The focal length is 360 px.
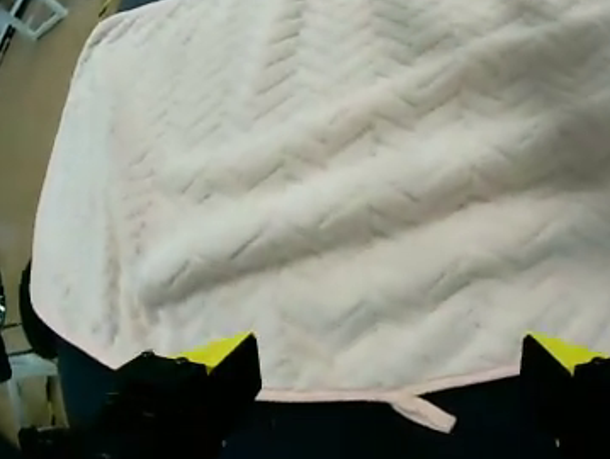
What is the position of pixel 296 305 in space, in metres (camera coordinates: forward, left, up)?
(0.195, 0.005, -0.041)

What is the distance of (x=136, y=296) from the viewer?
230mm

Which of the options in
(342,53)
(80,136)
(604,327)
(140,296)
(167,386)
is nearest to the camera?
(167,386)

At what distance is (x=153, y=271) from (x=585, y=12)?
0.345m

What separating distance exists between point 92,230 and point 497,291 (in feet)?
0.940

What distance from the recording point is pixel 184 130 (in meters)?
0.237

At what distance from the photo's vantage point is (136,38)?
0.280m

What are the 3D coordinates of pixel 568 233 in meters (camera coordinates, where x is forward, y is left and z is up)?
(0.152, -0.136, -0.005)

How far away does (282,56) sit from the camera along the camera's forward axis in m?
0.219

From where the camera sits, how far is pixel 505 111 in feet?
0.553

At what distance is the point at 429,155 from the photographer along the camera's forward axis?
17.9 cm

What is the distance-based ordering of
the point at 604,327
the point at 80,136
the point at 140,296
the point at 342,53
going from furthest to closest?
the point at 80,136
the point at 140,296
the point at 342,53
the point at 604,327

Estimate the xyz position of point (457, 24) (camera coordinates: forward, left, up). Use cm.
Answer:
(18.4, -9.1, 12.9)

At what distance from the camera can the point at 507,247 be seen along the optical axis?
16.3 cm

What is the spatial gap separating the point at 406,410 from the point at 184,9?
34.5 centimetres

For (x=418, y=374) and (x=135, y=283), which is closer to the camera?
(x=418, y=374)

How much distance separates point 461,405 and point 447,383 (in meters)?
0.016

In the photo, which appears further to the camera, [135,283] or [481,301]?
[135,283]

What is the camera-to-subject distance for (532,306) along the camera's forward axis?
6.12 inches

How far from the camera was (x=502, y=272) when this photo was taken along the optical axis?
163mm

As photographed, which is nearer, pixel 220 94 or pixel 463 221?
pixel 463 221

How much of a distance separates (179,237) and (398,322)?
142mm

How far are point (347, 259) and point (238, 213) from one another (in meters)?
0.070
